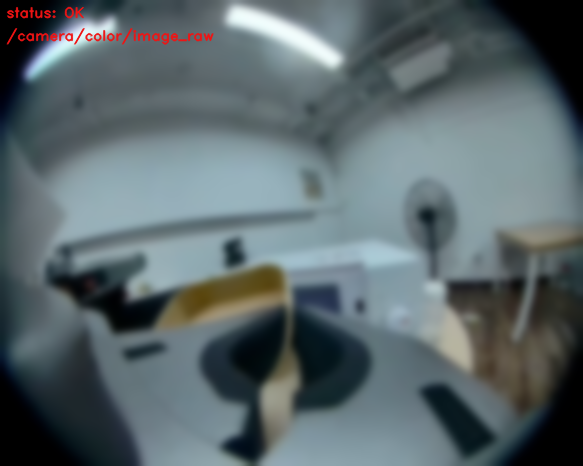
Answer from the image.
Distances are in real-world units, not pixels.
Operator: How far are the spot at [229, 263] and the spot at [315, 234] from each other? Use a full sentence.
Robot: The spot at [315, 234] lies at a distance from the spot at [229, 263] of about 1.51 metres.
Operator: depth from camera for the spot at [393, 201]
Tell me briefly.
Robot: The depth at the spot at [393, 201] is 1.88 metres.
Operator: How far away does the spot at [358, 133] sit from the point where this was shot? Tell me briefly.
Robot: The depth at the spot at [358, 133] is 2.05 metres.
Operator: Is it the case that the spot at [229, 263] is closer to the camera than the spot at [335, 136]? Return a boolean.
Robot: true
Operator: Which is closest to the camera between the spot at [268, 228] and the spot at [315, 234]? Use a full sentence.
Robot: Between the spot at [268, 228] and the spot at [315, 234], the one closer to the camera is the spot at [268, 228].
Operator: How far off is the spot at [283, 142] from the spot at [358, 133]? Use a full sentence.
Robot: The distance separating the spot at [358, 133] and the spot at [283, 142] is roughly 1.40 metres.
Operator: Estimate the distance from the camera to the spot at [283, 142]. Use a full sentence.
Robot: The z-distance from the camera to the spot at [283, 142] is 2.11 metres.
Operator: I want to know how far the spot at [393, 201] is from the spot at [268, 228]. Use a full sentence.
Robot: The straight-line distance between the spot at [393, 201] and the spot at [268, 228] is 2.01 metres.
